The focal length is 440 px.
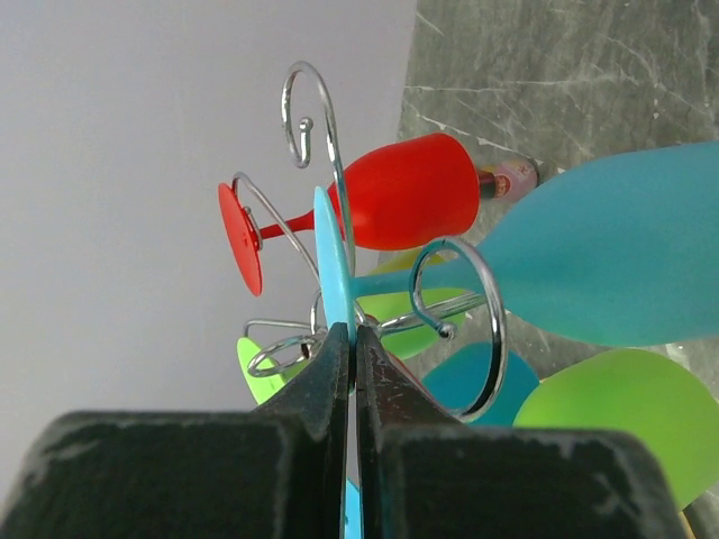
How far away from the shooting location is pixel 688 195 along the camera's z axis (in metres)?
0.146

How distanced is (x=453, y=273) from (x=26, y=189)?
48.5 centimetres

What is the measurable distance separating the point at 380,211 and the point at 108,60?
34.2cm

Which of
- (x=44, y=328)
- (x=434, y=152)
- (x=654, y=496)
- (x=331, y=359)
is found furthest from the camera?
(x=44, y=328)

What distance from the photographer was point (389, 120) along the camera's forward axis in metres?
0.642

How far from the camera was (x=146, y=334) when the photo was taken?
23.71 inches

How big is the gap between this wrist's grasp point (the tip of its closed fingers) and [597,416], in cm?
12.7

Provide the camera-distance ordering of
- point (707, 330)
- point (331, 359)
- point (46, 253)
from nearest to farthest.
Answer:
point (331, 359), point (707, 330), point (46, 253)

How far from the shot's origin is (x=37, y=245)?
480mm

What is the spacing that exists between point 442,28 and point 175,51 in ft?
1.041

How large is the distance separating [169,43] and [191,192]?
0.545 feet

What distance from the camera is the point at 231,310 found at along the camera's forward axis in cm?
66.0

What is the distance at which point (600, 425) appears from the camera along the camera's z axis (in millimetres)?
196

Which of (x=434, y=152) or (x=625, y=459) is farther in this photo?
(x=434, y=152)

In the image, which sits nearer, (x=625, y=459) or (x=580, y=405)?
(x=625, y=459)

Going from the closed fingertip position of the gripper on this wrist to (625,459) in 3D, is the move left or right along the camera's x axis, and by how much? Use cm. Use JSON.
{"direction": "right", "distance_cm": 1.8}

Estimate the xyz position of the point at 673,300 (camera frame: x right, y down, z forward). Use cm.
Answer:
(10.9, 1.0, 15.1)

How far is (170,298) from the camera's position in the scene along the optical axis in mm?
596

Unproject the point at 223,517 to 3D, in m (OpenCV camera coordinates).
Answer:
(-0.009, 0.016, 0.029)

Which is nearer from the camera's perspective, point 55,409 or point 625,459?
point 625,459

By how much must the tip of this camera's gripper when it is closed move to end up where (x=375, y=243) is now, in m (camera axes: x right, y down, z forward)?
(0.011, -0.040, 0.164)

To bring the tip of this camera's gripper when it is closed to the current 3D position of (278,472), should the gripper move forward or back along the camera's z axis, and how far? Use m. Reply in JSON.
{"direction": "back", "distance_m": 0.116}

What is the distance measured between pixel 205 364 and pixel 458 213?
509 millimetres

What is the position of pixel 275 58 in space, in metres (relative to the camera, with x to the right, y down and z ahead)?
(-0.098, -0.253, 0.517)

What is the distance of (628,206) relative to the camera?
0.148 metres

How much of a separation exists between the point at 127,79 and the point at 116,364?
1.218ft

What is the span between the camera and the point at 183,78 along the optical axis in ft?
1.563
